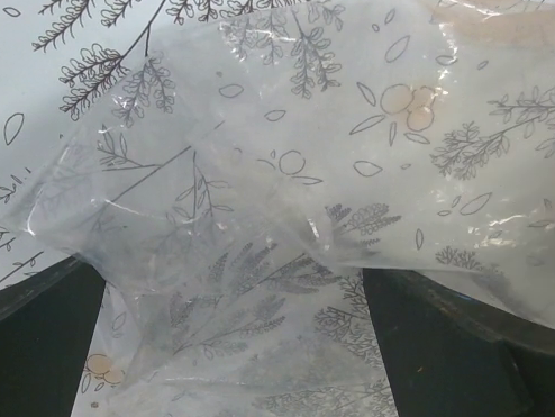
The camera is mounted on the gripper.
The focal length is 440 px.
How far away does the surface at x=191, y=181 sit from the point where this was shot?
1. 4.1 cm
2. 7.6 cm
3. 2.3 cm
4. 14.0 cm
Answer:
4. 14.0 cm
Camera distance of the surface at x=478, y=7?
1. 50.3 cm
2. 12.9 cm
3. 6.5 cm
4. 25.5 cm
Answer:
2. 12.9 cm
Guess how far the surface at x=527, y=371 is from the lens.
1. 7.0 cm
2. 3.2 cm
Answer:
1. 7.0 cm
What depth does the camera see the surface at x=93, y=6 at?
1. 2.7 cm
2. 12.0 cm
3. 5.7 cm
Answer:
2. 12.0 cm
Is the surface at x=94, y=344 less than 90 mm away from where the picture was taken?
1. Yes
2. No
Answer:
2. No
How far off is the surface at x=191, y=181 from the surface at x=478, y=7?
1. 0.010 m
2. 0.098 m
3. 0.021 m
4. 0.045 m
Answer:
2. 0.098 m
